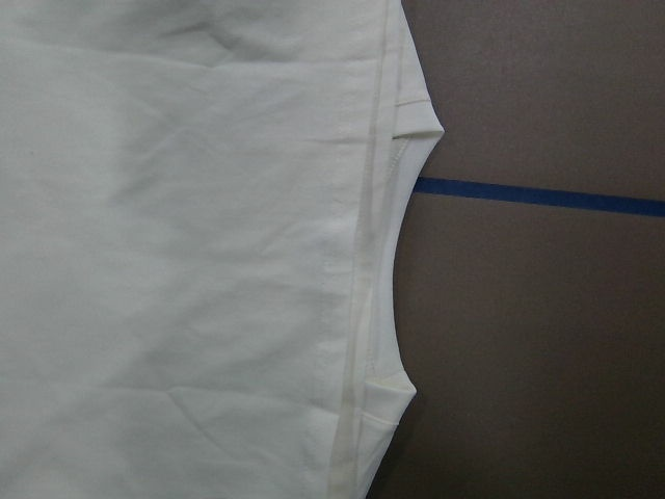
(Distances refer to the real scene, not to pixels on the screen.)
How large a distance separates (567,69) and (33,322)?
1.245 ft

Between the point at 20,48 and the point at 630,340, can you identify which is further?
the point at 20,48

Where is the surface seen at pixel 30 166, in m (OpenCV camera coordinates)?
(-0.199, -0.053, 0.315)

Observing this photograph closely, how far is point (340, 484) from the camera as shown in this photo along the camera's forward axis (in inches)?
11.58

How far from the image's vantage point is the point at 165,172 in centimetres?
31.1

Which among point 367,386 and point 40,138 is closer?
point 367,386

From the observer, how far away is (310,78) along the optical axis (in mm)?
303

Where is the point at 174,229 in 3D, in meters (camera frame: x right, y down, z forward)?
(-0.102, -0.012, 0.308)

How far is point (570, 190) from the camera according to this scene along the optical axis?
301mm

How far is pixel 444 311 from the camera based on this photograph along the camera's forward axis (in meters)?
0.302

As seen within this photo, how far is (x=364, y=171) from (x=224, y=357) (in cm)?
14.5

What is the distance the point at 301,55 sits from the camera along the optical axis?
30.5cm

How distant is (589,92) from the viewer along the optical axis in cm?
30.3

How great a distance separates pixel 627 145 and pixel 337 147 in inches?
7.17

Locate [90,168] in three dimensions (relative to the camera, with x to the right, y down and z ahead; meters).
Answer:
(-0.158, -0.052, 0.313)

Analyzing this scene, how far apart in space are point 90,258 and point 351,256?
0.552 ft

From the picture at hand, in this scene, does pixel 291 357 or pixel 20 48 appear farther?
pixel 20 48

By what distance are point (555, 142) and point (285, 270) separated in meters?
0.188

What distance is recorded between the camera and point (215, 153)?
309 millimetres

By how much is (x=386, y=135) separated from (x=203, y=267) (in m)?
0.142

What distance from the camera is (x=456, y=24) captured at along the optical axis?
30.8 centimetres
